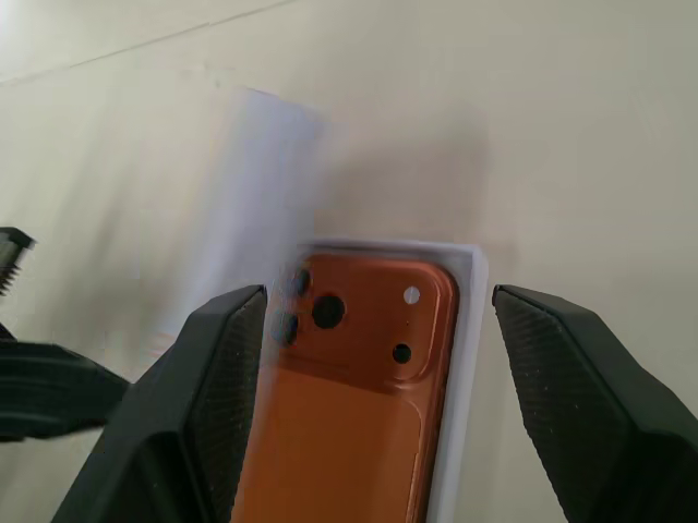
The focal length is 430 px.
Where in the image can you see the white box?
(464,360)

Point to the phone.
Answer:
[360,414]

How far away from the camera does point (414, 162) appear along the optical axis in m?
0.179

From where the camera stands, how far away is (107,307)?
253 millimetres

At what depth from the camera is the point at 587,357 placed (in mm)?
65

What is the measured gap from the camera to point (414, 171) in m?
0.178

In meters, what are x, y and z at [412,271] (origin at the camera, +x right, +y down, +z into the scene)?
(0.024, 0.004, 0.148)

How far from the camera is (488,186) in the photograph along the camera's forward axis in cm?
16.2

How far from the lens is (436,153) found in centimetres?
17.7

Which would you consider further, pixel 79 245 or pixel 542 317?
pixel 79 245

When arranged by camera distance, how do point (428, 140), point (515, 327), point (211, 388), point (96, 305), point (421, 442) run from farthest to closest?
point (96, 305)
point (428, 140)
point (421, 442)
point (515, 327)
point (211, 388)

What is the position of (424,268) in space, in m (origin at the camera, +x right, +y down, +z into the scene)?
(0.028, 0.003, 0.148)

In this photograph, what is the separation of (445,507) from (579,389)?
8.0 centimetres

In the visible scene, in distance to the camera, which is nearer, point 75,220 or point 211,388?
point 211,388

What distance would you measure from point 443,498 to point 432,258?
7.8 cm

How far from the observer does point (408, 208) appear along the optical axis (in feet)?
0.568

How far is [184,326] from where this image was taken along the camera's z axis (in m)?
0.073

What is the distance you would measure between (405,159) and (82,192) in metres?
0.242
